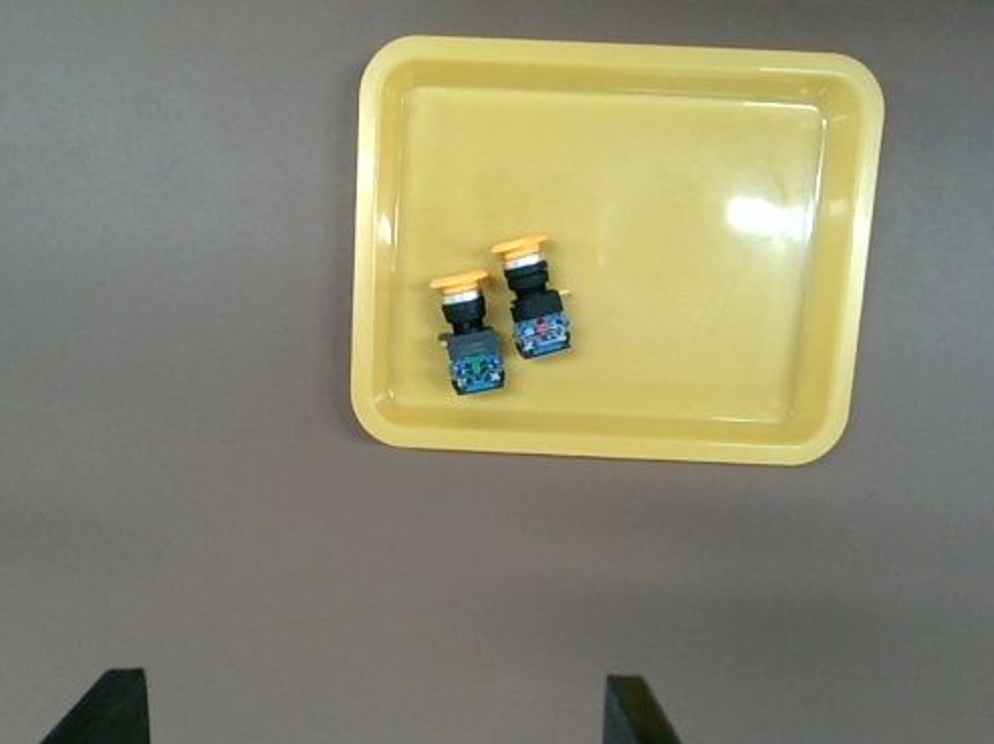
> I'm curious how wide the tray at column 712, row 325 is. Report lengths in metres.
about 0.334 m
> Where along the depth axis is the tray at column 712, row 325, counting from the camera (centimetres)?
about 53.9 cm
